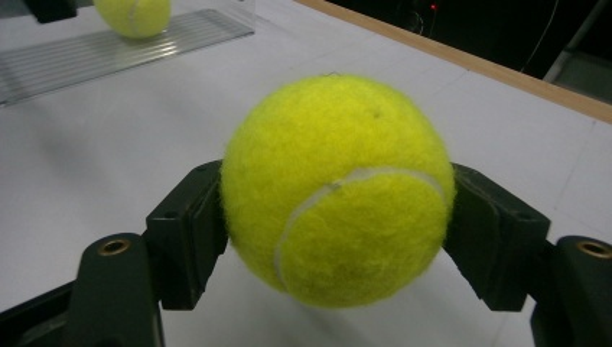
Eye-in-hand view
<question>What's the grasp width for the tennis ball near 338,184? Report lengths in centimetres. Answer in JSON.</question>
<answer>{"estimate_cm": 5.6}</answer>
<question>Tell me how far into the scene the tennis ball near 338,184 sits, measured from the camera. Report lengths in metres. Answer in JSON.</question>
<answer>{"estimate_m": 0.061}</answer>
